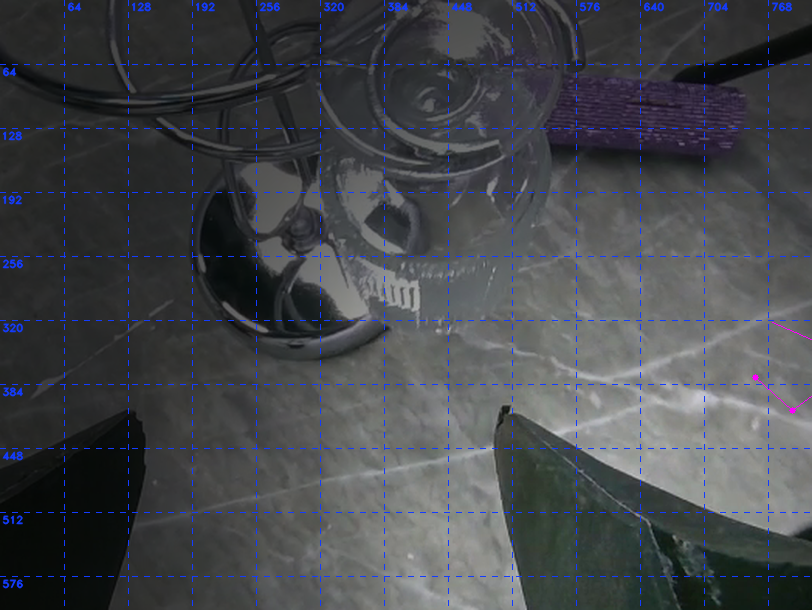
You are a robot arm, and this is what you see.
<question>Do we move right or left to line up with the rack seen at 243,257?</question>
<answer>left</answer>
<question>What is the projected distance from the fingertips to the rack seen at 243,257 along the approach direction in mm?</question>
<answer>199 millimeters</answer>
